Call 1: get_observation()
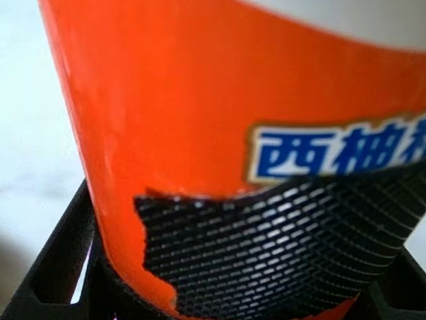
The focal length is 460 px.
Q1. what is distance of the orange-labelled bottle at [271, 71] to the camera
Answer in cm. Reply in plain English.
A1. The camera is 4.7 centimeters from the orange-labelled bottle at [271, 71].

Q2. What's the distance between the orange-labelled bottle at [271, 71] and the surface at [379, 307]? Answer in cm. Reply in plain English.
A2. About 5.9 centimeters, straight-line.

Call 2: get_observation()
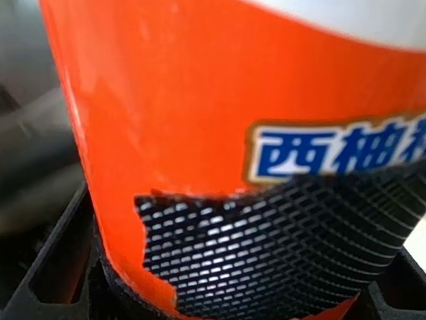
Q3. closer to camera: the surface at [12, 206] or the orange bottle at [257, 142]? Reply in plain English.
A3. The orange bottle at [257, 142] is closest.

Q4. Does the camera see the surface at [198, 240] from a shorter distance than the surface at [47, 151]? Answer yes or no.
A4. yes

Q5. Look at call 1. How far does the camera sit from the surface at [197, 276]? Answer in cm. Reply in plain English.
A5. It's about 6.8 centimeters away.

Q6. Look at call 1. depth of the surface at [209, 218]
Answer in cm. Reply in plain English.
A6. Estimated at 6.1 centimeters.

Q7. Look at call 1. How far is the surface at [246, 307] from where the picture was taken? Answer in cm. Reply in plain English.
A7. About 7.2 centimeters.

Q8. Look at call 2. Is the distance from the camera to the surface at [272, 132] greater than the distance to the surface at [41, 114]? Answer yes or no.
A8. no

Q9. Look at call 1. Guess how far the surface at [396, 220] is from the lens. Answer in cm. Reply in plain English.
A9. I'd estimate 6.5 centimeters.

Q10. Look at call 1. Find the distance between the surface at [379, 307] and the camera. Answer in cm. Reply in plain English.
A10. I'd say 8.6 centimeters.

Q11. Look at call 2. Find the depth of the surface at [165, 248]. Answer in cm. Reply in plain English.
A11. It's roughly 6.6 centimeters from the lens.

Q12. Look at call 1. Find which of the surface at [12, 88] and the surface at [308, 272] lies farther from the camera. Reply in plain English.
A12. The surface at [12, 88], I'd say.

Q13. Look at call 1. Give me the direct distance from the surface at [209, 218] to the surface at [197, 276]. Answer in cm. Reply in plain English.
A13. Best guess: 1.3 centimeters.

